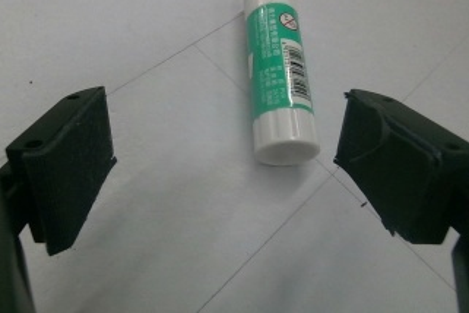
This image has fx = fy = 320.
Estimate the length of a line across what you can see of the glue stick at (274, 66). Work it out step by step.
Actual size ≈ 2.4 cm
Edges: (248, 69), (305, 64)
Apparent size = sqrt((305 - 248)^2 + (69 - 64)^2) = 57 px
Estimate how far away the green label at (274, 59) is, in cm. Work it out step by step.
Actual size ≈ 2.3 cm
Edges: (249, 62), (303, 56)
Apparent size = sqrt((303 - 249)^2 + (62 - 56)^2) = 54 px
Depth = focal length * actual size / apparent size = 320 * 2.3 / 54 = 13.6 cm
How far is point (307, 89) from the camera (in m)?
0.129
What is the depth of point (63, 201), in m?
0.078
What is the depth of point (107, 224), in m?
0.120
